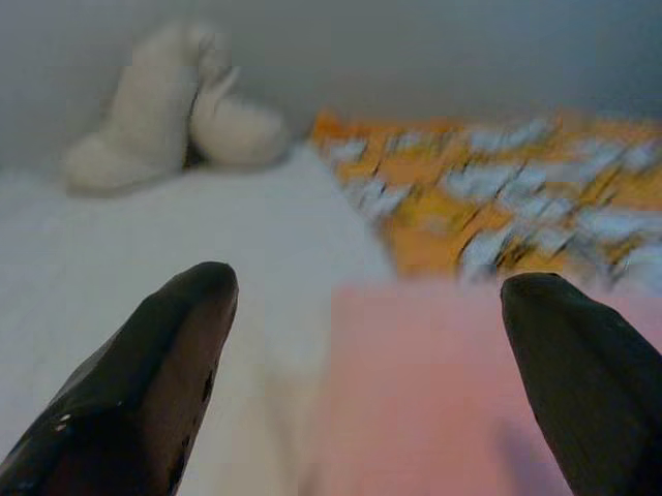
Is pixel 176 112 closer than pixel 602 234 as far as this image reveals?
No

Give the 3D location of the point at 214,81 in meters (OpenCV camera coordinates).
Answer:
(-0.242, -0.342, 0.850)

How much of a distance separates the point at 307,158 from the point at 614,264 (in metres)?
0.588

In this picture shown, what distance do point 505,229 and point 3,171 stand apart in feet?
3.466

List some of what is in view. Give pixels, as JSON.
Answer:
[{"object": "pale wall", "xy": [414, 51]}]

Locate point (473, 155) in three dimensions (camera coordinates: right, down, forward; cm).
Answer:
(27.1, -18.2, 81.3)

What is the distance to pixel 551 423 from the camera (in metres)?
0.082

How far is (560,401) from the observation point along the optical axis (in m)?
0.078

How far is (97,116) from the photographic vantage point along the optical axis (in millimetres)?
936

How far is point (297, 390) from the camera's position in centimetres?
32.9

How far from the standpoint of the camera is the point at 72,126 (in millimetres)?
935

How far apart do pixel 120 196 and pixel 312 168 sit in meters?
0.361

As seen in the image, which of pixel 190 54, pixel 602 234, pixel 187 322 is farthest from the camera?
pixel 190 54

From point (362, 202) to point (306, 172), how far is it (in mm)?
189

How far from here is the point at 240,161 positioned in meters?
0.869

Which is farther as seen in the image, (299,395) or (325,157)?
(325,157)

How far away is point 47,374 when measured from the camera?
36.5 centimetres

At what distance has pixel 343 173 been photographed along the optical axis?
2.576 ft
